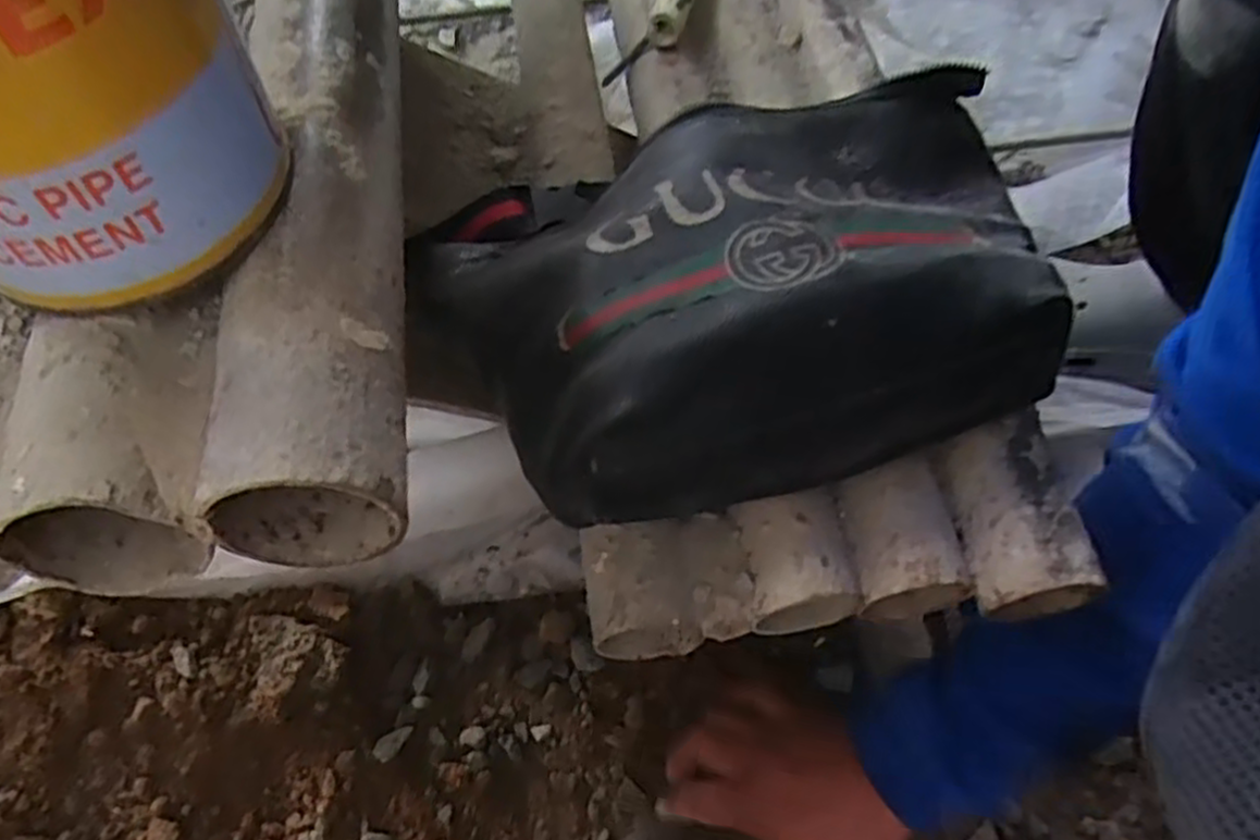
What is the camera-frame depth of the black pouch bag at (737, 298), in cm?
34.2
